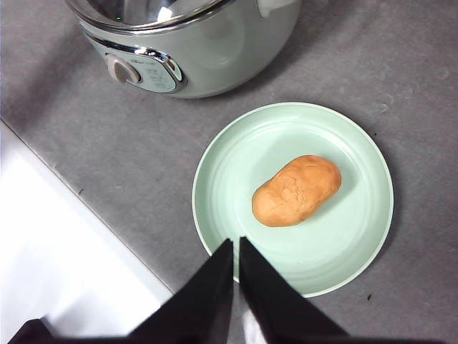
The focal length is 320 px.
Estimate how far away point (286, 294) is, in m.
0.083
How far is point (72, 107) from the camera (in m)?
0.449
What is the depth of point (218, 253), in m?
0.110
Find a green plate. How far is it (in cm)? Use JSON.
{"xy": [322, 252], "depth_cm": 32.4}
